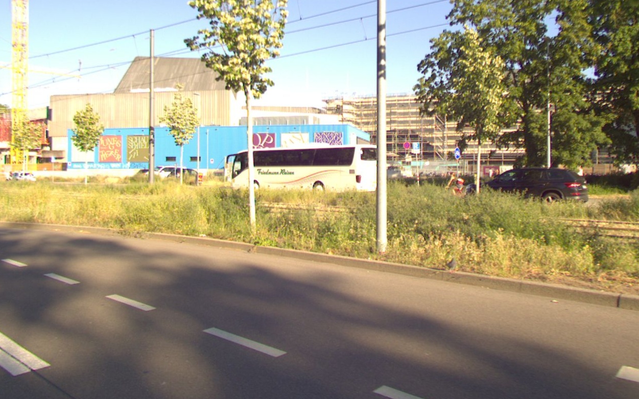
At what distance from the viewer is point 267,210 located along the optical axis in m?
12.2

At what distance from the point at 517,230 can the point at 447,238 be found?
1.14 metres

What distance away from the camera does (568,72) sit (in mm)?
27434

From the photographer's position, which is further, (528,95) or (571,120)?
(528,95)

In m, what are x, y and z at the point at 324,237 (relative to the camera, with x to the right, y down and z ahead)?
(0.10, 0.67, 9.38)

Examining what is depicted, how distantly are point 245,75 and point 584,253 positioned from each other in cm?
632

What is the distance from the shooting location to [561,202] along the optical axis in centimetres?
1673

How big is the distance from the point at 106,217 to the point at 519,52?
918 inches

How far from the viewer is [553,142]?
27.9 m

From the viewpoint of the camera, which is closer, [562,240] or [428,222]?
[562,240]

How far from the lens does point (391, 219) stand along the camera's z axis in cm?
967

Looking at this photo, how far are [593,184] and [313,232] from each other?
13097mm

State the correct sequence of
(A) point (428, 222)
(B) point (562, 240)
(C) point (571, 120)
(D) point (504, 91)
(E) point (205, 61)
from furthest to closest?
(C) point (571, 120), (D) point (504, 91), (E) point (205, 61), (A) point (428, 222), (B) point (562, 240)

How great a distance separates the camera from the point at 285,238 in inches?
388

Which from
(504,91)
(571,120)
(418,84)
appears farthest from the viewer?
(418,84)

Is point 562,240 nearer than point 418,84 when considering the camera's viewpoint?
Yes

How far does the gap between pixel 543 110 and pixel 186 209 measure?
23.2 meters

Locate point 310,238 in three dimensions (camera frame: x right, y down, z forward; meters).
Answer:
(-0.15, 0.69, 9.41)

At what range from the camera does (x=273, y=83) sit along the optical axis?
34.1 ft

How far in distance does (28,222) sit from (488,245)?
12.3 meters

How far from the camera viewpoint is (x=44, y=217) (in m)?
15.1

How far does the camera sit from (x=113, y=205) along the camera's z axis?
14.1m

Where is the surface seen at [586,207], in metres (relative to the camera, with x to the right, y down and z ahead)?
(7.57, 0.22, 14.31)
